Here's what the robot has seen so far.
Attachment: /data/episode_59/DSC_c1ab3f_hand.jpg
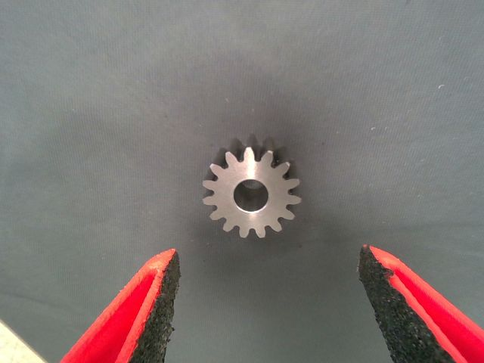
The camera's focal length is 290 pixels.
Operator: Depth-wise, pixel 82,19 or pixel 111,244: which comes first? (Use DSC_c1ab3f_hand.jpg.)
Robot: Pixel 82,19
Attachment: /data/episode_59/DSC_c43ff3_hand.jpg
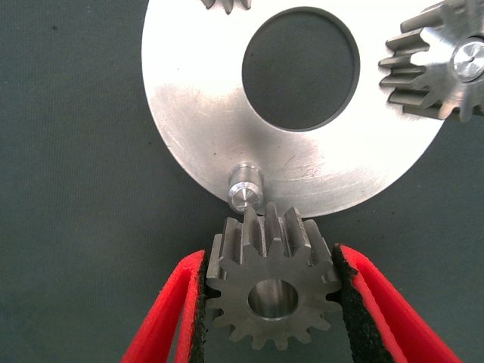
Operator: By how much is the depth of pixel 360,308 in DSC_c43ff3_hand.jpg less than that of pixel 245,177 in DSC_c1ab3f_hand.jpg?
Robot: 4.7 centimeters
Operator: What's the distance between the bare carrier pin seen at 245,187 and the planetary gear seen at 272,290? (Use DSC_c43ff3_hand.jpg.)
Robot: Roughly 4.4 centimeters
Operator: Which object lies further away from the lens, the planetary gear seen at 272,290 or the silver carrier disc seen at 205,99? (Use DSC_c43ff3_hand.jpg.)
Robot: The silver carrier disc
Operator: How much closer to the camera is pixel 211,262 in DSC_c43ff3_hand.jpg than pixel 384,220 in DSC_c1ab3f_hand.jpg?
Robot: 6.3 centimeters
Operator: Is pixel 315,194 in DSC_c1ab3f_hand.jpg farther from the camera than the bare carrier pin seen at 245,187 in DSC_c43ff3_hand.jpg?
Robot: Yep
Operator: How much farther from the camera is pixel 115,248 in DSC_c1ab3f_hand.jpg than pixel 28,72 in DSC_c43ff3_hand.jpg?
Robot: 3.8 centimeters
